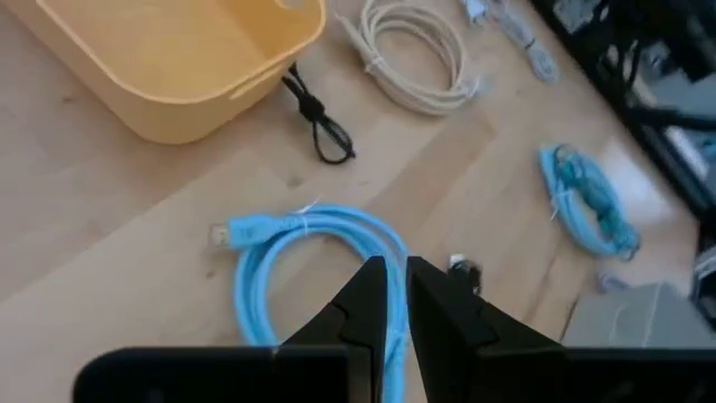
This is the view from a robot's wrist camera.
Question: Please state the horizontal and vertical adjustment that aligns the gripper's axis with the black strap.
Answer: left: 0.050 m, up: 0.028 m

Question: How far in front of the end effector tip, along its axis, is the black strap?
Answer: 0.201 m

